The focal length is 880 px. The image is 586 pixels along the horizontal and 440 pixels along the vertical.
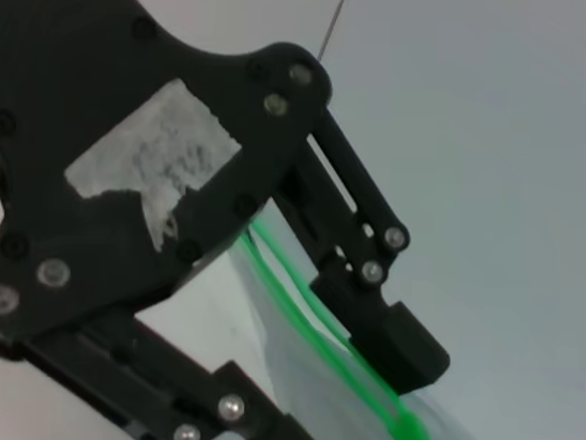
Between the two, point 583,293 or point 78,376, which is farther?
point 583,293

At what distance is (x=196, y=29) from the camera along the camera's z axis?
759 millimetres

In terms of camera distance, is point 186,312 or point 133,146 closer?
point 133,146

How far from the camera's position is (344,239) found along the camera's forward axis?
0.211 meters

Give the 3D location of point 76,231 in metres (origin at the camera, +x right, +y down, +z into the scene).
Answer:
(-0.039, 0.002, 0.165)

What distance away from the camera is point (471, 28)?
537 millimetres

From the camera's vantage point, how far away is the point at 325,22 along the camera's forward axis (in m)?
0.639

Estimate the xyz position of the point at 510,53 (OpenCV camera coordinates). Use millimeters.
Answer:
(127, -97, 514)

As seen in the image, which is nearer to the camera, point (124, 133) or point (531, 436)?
point (124, 133)

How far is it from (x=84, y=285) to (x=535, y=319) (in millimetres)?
389

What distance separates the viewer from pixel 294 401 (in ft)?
1.691

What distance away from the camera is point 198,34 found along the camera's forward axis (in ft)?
2.487

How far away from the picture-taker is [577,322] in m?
0.484

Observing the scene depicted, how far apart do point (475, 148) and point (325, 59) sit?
154 millimetres

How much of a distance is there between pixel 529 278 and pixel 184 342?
20.7cm

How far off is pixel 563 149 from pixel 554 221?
4.0cm

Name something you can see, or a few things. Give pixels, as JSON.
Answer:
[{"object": "small slider", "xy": [417, 439]}]

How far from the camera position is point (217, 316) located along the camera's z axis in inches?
22.19
